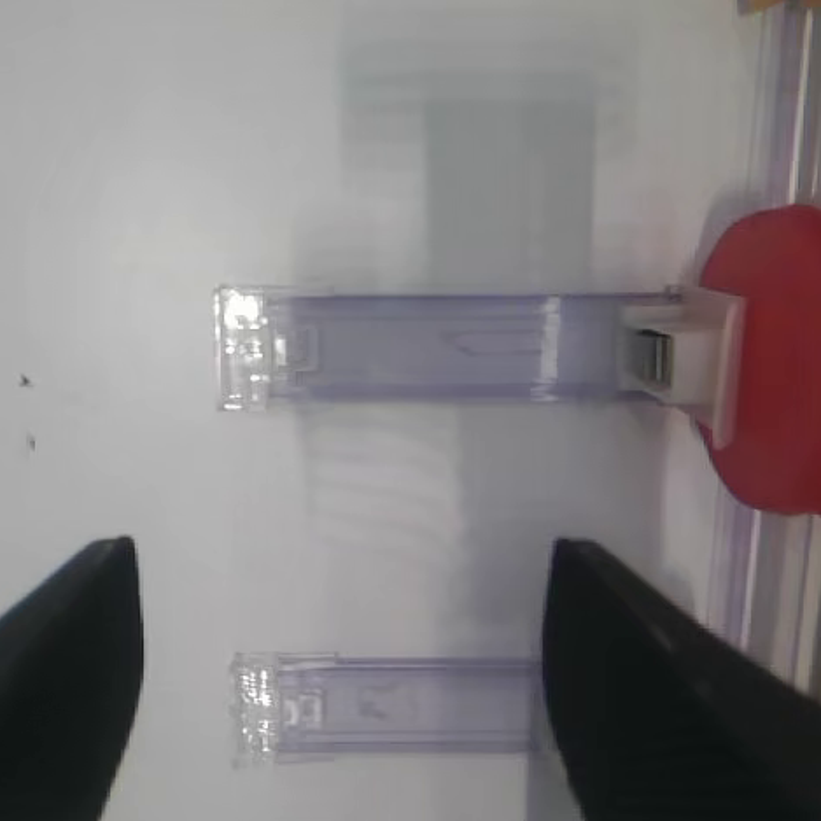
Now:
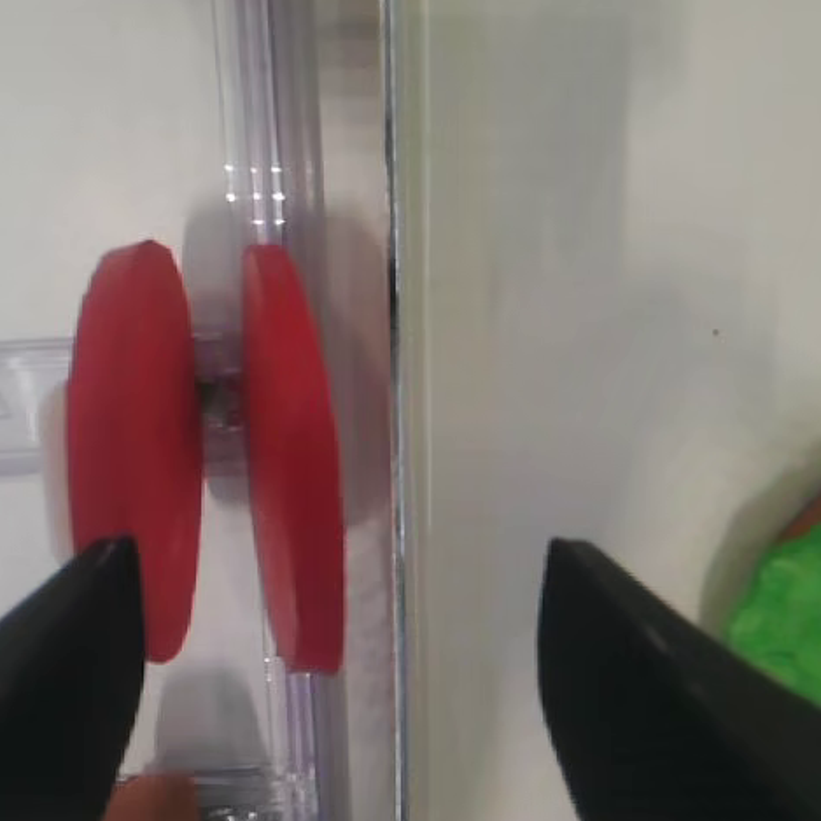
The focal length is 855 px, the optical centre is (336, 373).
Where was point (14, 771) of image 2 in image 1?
on the gripper
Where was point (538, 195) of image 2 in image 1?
out of view
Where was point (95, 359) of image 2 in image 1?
out of view
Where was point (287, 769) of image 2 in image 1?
hidden
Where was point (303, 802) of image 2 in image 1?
hidden
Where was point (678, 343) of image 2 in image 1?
out of view
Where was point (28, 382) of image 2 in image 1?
[563, 326]
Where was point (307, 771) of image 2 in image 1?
hidden
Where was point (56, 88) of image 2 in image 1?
[631, 100]
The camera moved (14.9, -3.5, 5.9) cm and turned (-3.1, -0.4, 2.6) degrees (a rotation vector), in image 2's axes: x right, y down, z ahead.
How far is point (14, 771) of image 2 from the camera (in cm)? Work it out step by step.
Same point in image 1: it moves with the camera, so can't triangulate
Estimated depth ≈ 7.7 cm
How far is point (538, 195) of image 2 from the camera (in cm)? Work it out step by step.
Same point in image 1: out of view, so can't triangulate
Estimated depth ≈ 20.3 cm
